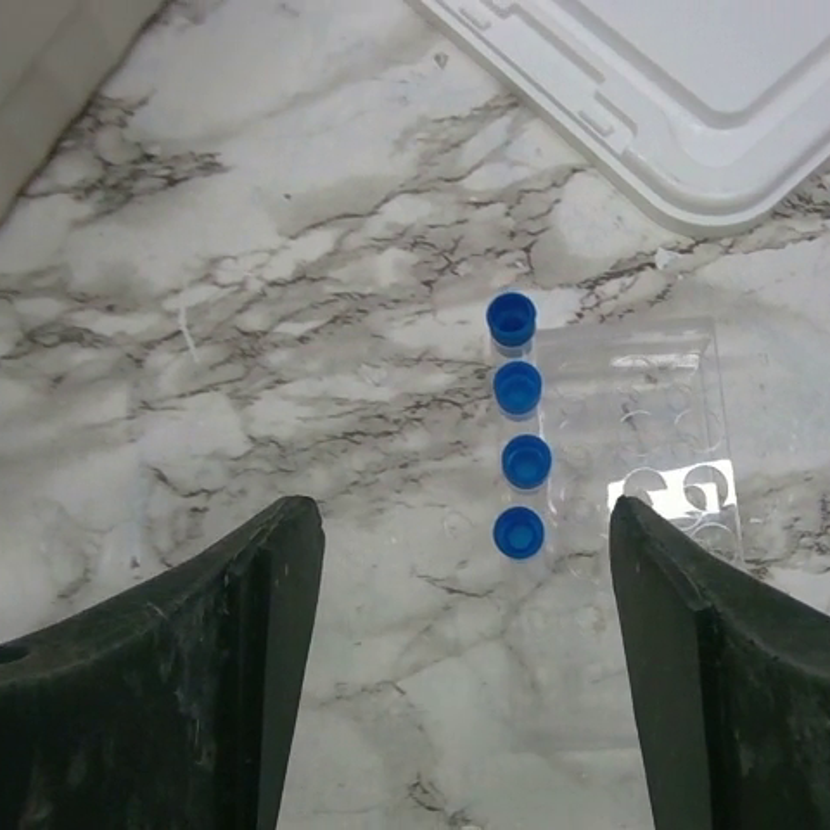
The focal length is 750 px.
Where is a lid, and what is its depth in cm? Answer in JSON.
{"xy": [524, 453], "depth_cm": 19.0}
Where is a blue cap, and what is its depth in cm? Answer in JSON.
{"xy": [519, 535], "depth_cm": 18.7}
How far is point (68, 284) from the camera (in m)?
0.315
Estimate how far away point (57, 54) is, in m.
0.303
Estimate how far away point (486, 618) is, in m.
0.265
